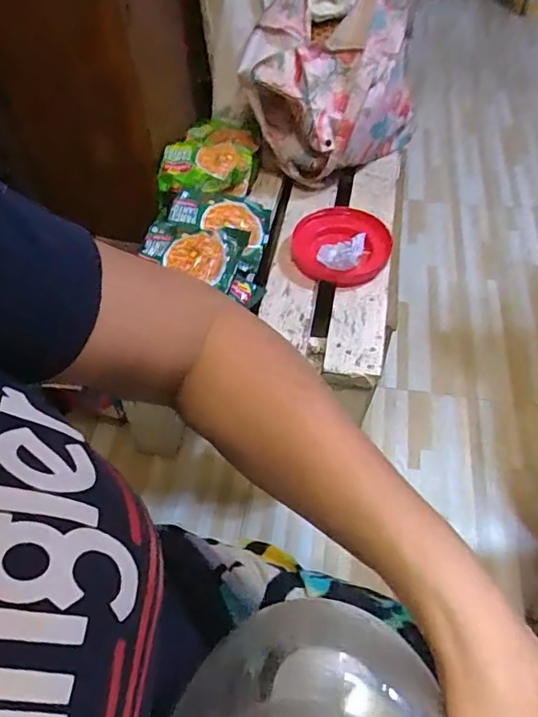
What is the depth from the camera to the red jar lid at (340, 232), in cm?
76.0
